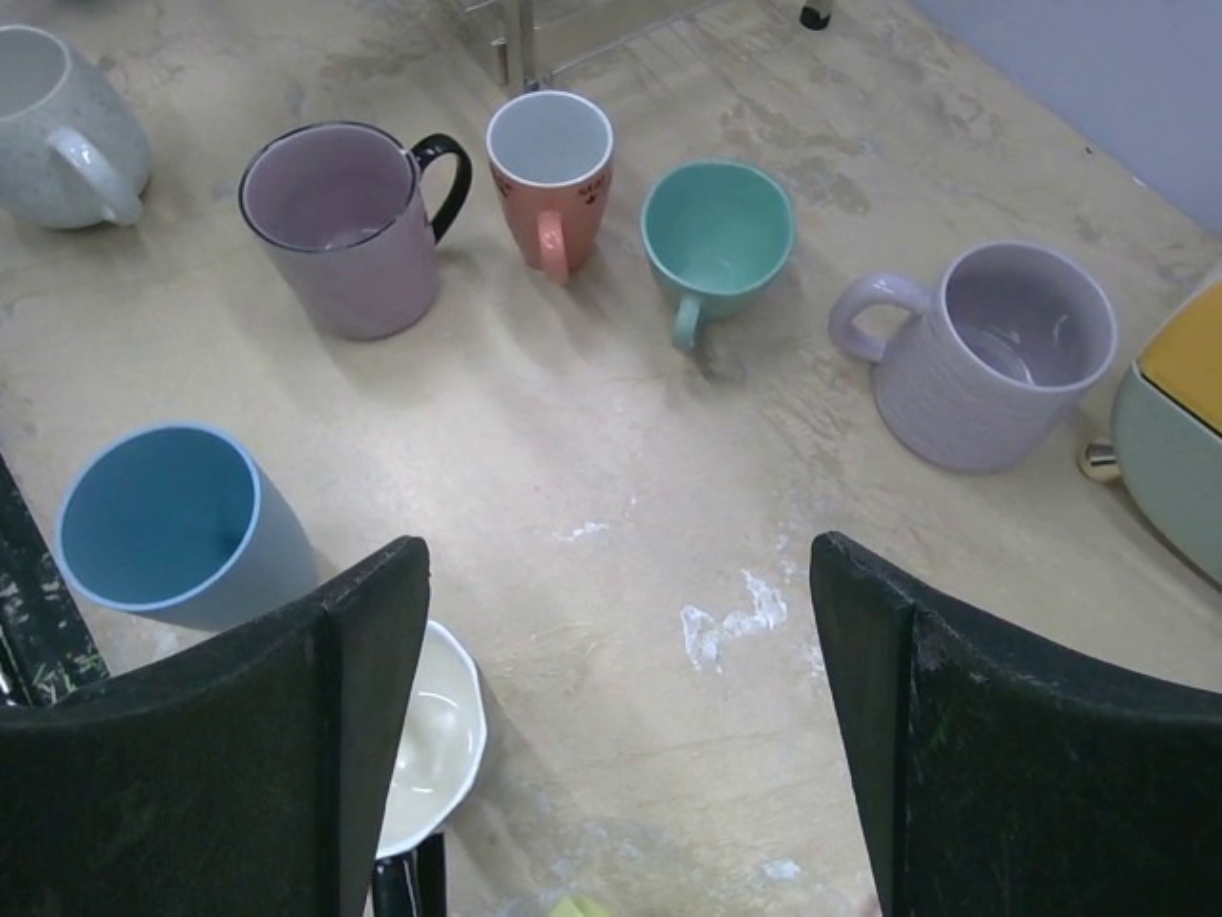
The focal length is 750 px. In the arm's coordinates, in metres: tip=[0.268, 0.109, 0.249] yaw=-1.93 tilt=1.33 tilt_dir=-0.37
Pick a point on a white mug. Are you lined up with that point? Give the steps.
White mug: pixel (73, 144)
Spot straight below the gripper: (610, 707)
Offset right in the picture ≈ -0.292 m
Offset up in the picture ≈ 0.279 m
Picture right, in the arm's axes = (cos(yaw), sin(yaw)) = (cos(-1.93), sin(-1.93)) = (-0.352, -0.936)
Picture up, in the arm's axes = (-sin(yaw), cos(yaw)) = (0.936, -0.352)
Move = offset right × picture right + offset up × picture up = -0.292 × (-0.352, -0.936) + 0.279 × (0.936, -0.352) = (0.364, 0.175) m
Goal = tip + move = (0.268, 0.109) + (0.364, 0.175) = (0.632, 0.284) m
Distance to move = √(0.364² + 0.175²) = 0.404 m
Lined up (within 0.02 m)? 0.404 ≥ 0.02, so no
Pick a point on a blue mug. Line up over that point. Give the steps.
Blue mug: pixel (176, 533)
Spot straight below the gripper: (610, 707)
Offset right in the picture ≈ -0.203 m
Offset up in the picture ≈ 0.070 m
Picture right, in the arm's axes = (cos(yaw), sin(yaw)) = (cos(-1.93), sin(-1.93)) = (-0.352, -0.936)
Picture up, in the arm's axes = (-sin(yaw), cos(yaw)) = (0.936, -0.352)
Move = offset right × picture right + offset up × picture up = -0.203 × (-0.352, -0.936) + 0.070 × (0.936, -0.352) = (0.137, 0.165) m
Goal = tip + move = (0.268, 0.109) + (0.137, 0.165) = (0.405, 0.274) m
Distance to move = √(0.137² + 0.165²) = 0.214 m
Lined up before the move (within 0.02 m)? 0.214 ≥ 0.02, so no
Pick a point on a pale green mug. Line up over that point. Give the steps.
Pale green mug: pixel (715, 218)
Spot straight below the gripper: (610, 707)
Offset right in the picture ≈ 0.062 m
Offset up in the picture ≈ 0.280 m
Picture right, in the arm's axes = (cos(yaw), sin(yaw)) = (cos(-1.93), sin(-1.93)) = (-0.352, -0.936)
Picture up, in the arm's axes = (-sin(yaw), cos(yaw)) = (0.936, -0.352)
Move = offset right × picture right + offset up × picture up = 0.062 × (-0.352, -0.936) + 0.280 × (0.936, -0.352) = (0.240, -0.157) m
Goal = tip + move = (0.268, 0.109) + (0.240, -0.157) = (0.508, -0.048) m
Distance to move = √(0.240² + (-0.157)²) = 0.287 m
Lined up before the move (within 0.02 m)? 0.287 ≥ 0.02, so no
